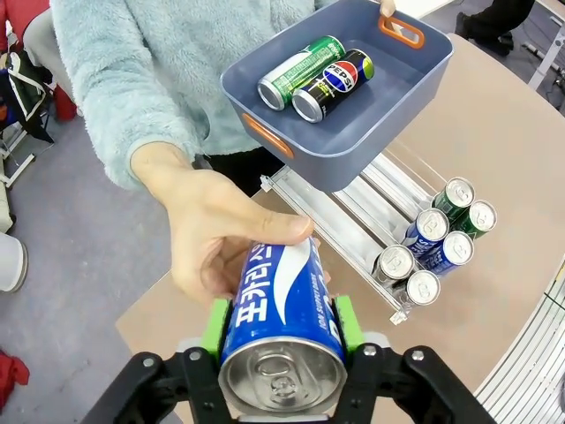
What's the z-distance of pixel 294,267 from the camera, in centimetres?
15.0

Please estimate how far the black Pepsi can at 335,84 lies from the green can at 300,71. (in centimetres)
4.9

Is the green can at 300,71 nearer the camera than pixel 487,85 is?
yep

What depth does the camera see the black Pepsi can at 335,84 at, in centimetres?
37.1

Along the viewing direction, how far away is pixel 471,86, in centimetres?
68.3

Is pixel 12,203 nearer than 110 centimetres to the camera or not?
nope

